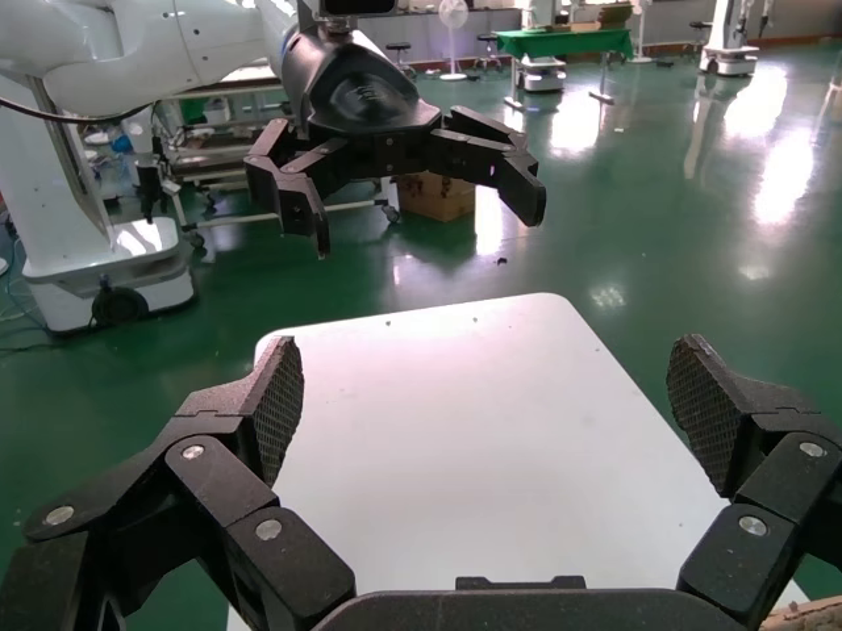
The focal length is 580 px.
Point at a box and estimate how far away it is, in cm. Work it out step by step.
Position in the image: (440, 197)
Endpoints: (397, 188), (474, 205)
Apparent size = √((474 - 397)² + (205 - 188)²) = 79 px
True size ≈ 43.9 cm
Distance from the camera = focal length · true size / apparent size = 580 · 43.9 / 79 = 322.3 cm
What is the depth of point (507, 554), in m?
0.62
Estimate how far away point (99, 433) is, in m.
1.72
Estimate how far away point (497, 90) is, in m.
5.51
